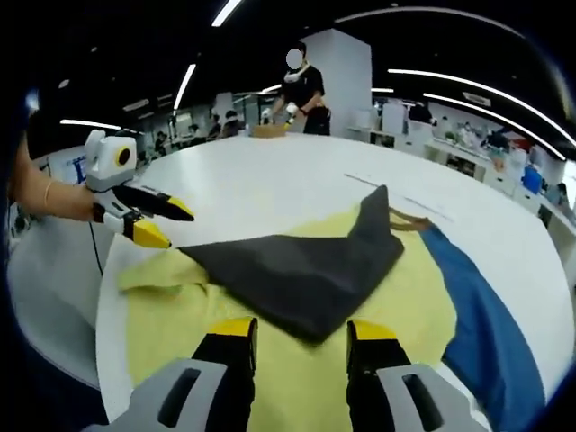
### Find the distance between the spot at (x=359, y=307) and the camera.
14.8 centimeters

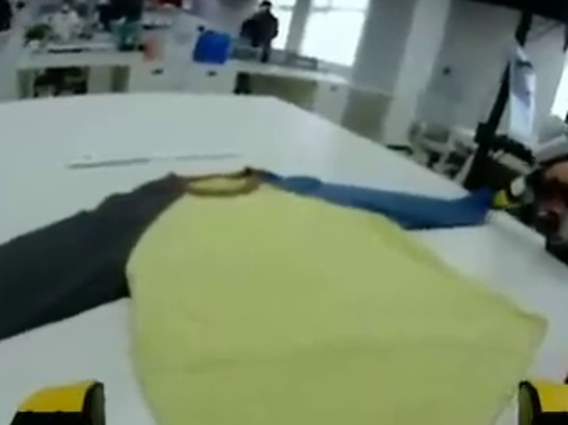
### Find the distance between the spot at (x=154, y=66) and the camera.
219.8 centimeters

